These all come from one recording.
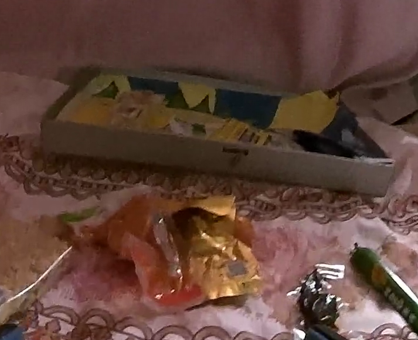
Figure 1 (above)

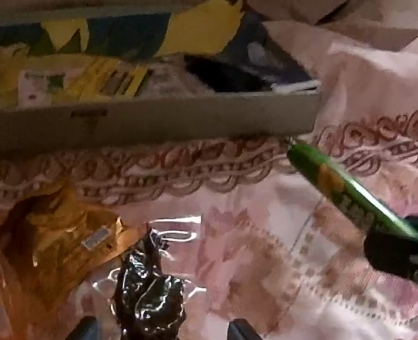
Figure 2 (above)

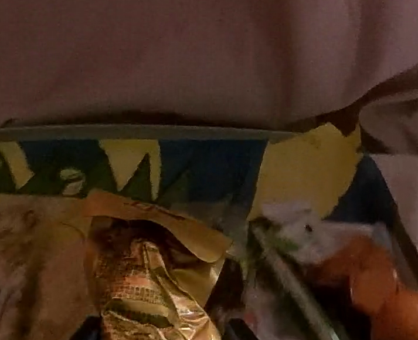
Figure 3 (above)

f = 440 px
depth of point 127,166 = 38.1 cm
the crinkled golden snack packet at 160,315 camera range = 13.2 cm
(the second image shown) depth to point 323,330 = 20.9 cm
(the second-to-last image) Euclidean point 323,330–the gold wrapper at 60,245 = 14.4 cm
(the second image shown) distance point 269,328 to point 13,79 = 29.2 cm
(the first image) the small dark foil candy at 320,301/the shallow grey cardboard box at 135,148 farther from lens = The shallow grey cardboard box
